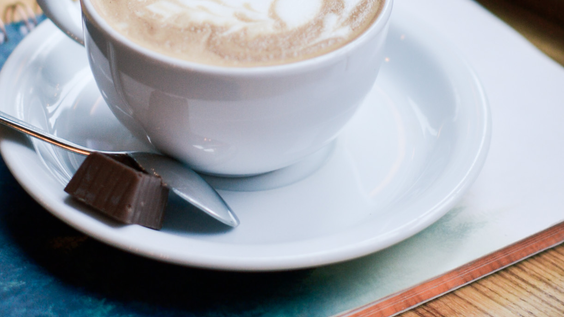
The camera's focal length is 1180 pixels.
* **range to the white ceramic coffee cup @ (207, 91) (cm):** 35
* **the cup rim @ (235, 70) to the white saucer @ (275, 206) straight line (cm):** 6
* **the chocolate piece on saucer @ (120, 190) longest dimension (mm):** 29
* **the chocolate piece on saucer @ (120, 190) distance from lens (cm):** 35
